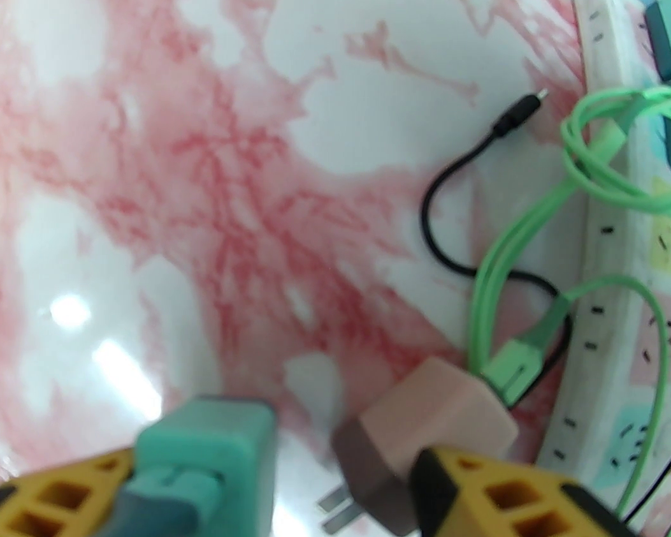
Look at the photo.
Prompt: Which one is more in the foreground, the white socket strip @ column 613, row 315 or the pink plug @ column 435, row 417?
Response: The pink plug is nearer the lens.

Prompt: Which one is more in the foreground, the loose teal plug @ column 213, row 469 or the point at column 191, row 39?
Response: The loose teal plug @ column 213, row 469 is nearer the lens.

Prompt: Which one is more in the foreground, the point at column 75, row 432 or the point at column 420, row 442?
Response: The point at column 420, row 442 is nearer the lens.

